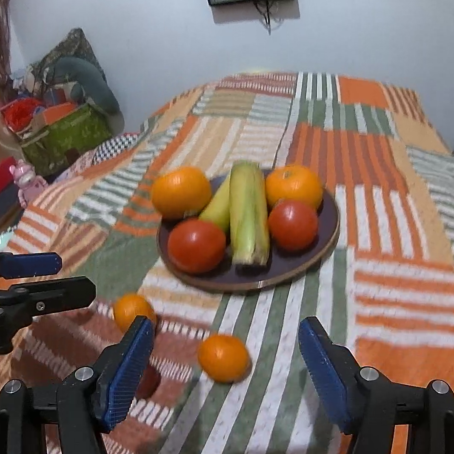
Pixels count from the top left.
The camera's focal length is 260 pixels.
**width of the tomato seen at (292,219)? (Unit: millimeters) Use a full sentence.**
The width across the tomato seen at (292,219) works out to 42 mm.

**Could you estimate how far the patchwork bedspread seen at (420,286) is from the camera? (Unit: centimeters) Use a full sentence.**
Along the camera's viewing axis, the patchwork bedspread seen at (420,286) is 18.3 cm out.

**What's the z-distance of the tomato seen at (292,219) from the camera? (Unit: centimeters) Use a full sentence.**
Seen from the camera, the tomato seen at (292,219) lies at a depth of 21.2 cm.

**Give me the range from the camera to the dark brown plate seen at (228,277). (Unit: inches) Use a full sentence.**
The dark brown plate seen at (228,277) has a depth from the camera of 8.9 in.

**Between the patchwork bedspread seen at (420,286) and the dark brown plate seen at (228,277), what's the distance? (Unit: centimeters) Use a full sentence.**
Measured point to point, the patchwork bedspread seen at (420,286) and the dark brown plate seen at (228,277) are 17.3 cm apart.

